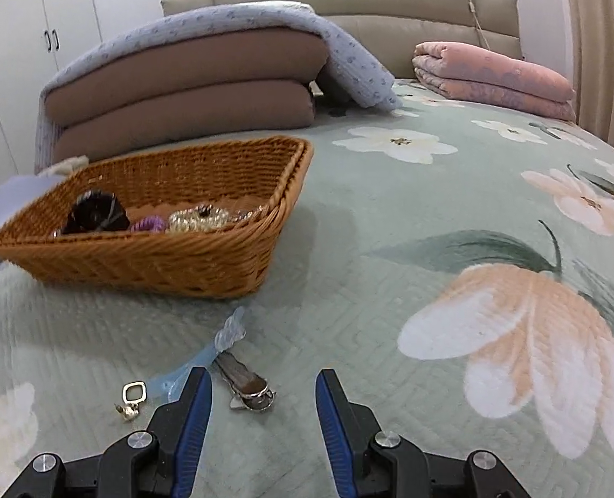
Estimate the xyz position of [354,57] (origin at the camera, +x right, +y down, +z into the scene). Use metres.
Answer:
(0.107, -0.388, 0.587)

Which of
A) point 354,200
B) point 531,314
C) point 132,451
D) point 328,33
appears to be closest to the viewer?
point 132,451

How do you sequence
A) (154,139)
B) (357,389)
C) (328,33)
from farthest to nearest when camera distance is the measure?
(154,139) > (328,33) > (357,389)

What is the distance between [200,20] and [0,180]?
44.44 inches

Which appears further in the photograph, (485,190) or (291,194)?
(485,190)

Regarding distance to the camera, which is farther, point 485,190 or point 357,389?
point 485,190

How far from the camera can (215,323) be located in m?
0.20

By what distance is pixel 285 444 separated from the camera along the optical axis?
0.13 m

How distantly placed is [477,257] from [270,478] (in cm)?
21.3

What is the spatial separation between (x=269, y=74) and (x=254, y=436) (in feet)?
2.07

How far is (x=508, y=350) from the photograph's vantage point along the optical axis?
162mm

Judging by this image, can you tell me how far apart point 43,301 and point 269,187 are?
0.24 metres

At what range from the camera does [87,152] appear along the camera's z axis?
0.60m

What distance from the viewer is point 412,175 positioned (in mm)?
378

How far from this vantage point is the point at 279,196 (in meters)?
0.19

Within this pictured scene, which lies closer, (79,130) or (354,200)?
(354,200)

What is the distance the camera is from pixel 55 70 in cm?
115.9

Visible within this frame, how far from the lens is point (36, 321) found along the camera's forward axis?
0.663 feet

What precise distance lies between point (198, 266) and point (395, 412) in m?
0.13

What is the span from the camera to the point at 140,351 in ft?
0.58

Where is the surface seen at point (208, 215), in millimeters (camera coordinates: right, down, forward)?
(-79, -29, 261)

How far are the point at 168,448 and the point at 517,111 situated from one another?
51.79 inches

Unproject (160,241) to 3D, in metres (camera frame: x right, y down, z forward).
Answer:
(-0.075, -0.005, 0.160)
